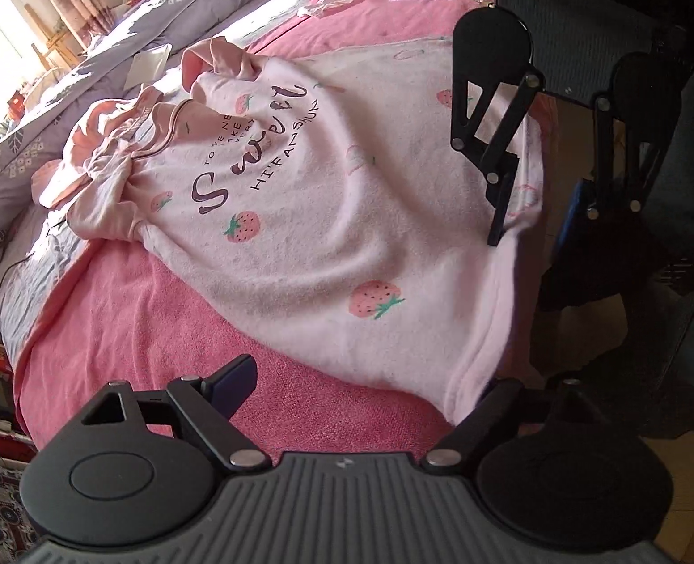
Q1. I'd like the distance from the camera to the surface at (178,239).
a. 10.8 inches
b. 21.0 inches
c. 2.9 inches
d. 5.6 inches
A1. a

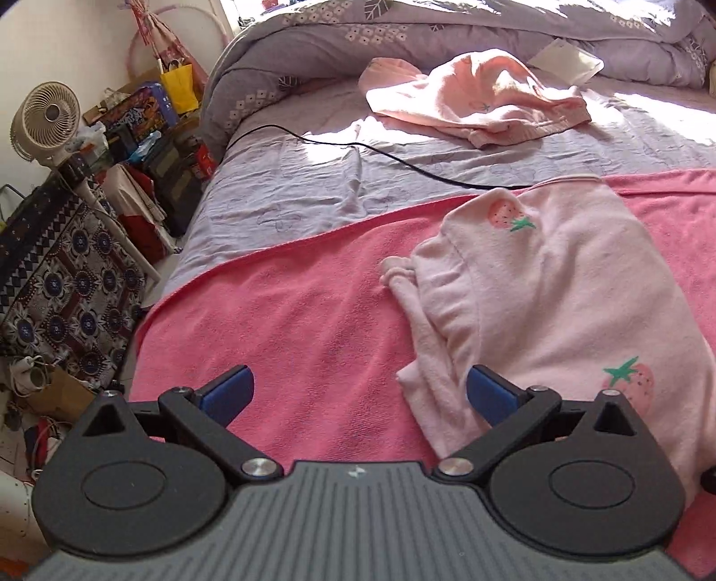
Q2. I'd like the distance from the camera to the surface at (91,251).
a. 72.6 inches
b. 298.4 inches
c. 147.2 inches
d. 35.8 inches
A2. d

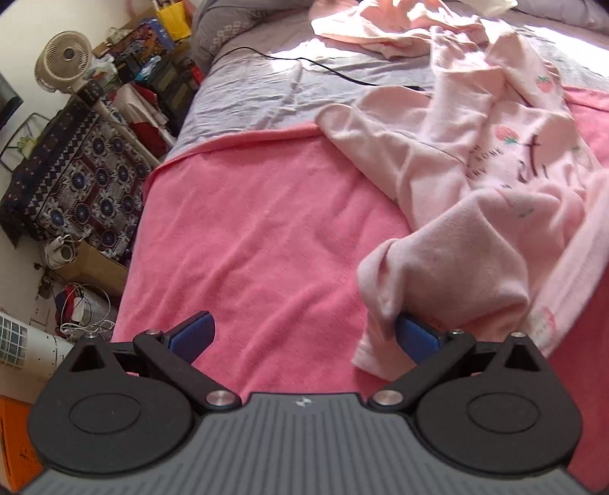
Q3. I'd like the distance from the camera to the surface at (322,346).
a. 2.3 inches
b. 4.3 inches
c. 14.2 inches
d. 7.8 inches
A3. d

